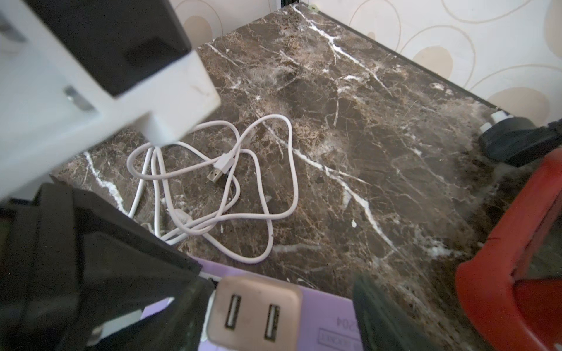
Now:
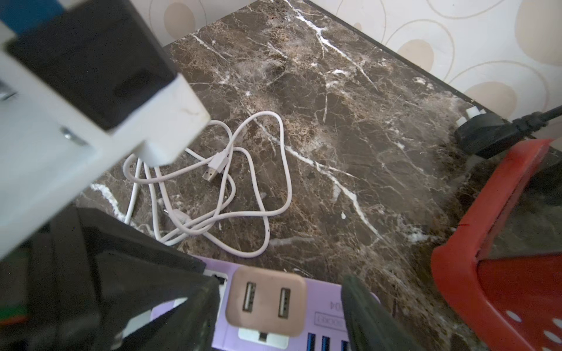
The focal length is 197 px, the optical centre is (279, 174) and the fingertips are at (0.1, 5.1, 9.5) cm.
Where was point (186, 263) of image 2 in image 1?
[180, 262]
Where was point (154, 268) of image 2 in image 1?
[145, 260]
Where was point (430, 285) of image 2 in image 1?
[454, 308]
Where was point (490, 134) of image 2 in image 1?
[522, 139]
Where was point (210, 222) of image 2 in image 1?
[211, 223]
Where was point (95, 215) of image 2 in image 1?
[91, 198]
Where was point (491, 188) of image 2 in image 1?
[525, 198]
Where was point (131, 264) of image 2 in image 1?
[121, 251]
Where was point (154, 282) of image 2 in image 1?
[144, 274]
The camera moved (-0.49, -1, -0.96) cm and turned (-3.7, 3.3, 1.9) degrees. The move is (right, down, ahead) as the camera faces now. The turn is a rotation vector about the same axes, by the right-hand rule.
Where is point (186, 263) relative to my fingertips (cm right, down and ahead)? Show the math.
In image 1: (180, 262)
Lens distortion: small
Corrected for the turn = (180, 262) rotated by (3.7, -3.3, -1.9) degrees = (171, 253)
Shift in x = 171 - 186 = -15 px
Pixels from centre = 171 - 279 = -108 px
Depth = (focal length * move right - pixels from centre * move ahead) / shift = (197 * (-0.49) - (-108) * (-0.96)) / (-15) = (-96.53 - 103.68) / (-15) = -200.21 / (-15) = 13.3 cm
Right of the camera ≈ -6.4 cm
Down from the camera ≈ 5.7 cm
From the fingertips = (right, down, depth) - fingertips = (-6.4, 5.7, 13.3) - (0.1, 5.1, 9.5) = (-6.5, 0.6, 3.8) cm
Would closing now pinch that exact spot? no
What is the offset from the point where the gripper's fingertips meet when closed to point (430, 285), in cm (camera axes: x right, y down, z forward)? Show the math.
In image 1: (454, 308)
Lens distortion: small
Corrected for the turn = (454, 308) rotated by (3.7, -3.3, -1.9) degrees = (432, 279)
Shift in y = 279 - 285 = -6 px, too small to triangulate
Depth by eye ≈ 16.7 cm
Right of the camera ≈ 12.8 cm
Down from the camera ≈ 8.8 cm
From the fingertips = (right, down, depth) - fingertips = (12.8, 8.8, 16.7) - (0.1, 5.1, 9.5) = (12.7, 3.7, 7.2) cm
Would closing now pinch that exact spot? no
